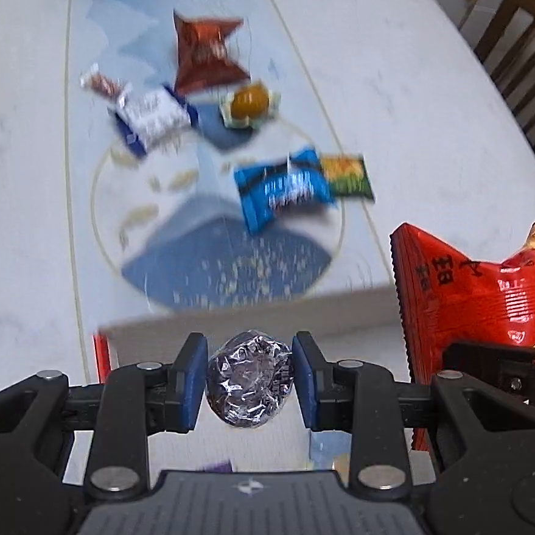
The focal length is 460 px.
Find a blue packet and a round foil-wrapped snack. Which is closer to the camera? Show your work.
Blue packet: at (285, 192), depth ≈ 41.4 cm
Round foil-wrapped snack: at (248, 387), depth ≈ 14.6 cm
Depths: 14.6 < 41.4
Closer: round foil-wrapped snack
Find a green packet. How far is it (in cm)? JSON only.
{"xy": [349, 177], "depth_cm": 46.3}
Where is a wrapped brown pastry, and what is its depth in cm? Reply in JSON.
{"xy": [248, 104], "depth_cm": 46.9}
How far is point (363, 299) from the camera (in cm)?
31.7
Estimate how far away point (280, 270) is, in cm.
41.8
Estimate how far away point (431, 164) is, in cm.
50.8
